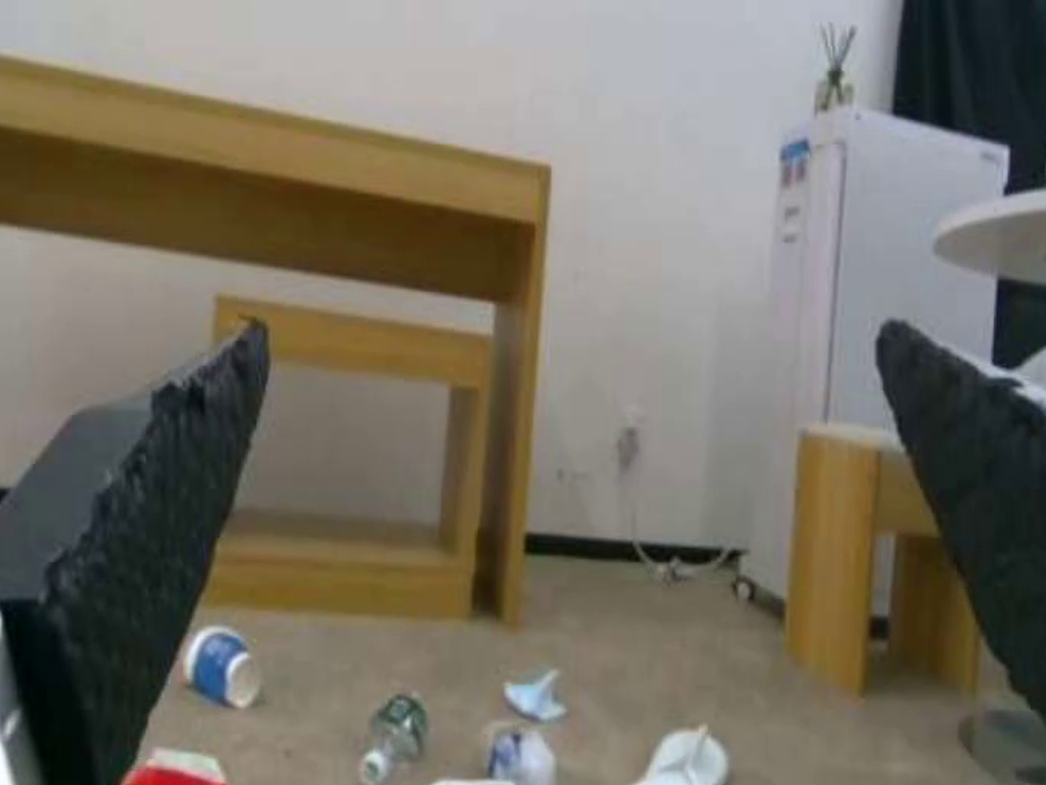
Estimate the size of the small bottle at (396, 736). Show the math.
Actual size: about 11.8 cm
Opposite edges: (386, 780), (407, 695)
Size in the image = sqrt((407 - 386)^2 + (780 - 695)^2) = 88 px
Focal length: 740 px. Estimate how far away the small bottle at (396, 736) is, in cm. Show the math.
Distance from the camera = focal length * actual size / size in the image = 740 * 11.8 / 88 = 99.2 cm
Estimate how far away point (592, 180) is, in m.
2.441
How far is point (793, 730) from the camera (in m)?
1.385
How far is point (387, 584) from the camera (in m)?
1.642
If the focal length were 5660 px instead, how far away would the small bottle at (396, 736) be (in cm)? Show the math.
Distance from the camera = focal length * actual size / size in the image = 5660 * 11.8 / 88 = 759.0 cm
